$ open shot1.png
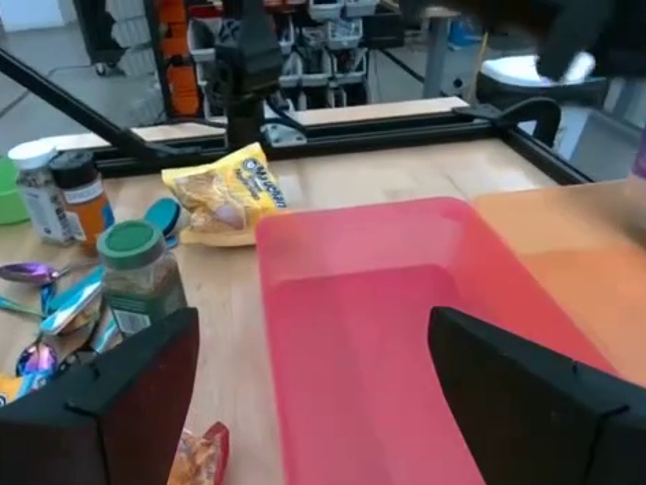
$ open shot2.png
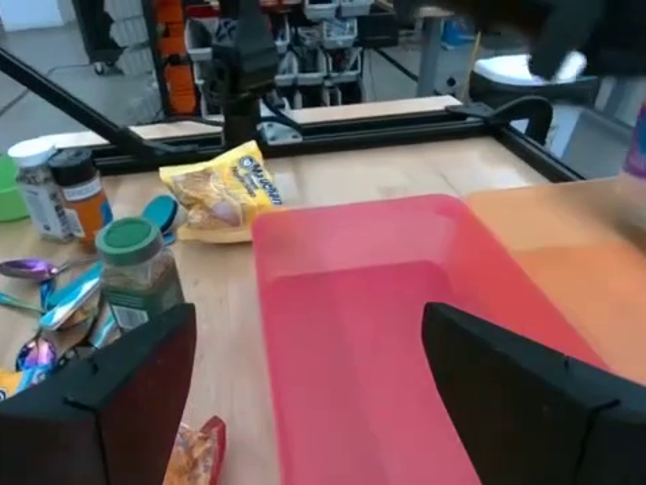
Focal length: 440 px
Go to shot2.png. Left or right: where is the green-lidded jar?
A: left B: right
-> A
